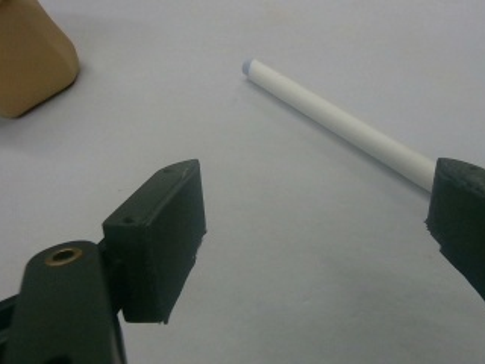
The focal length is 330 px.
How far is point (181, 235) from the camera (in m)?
0.08
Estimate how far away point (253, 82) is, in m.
0.21
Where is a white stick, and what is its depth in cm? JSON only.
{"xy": [406, 161], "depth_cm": 15.4}
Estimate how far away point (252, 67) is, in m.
0.20
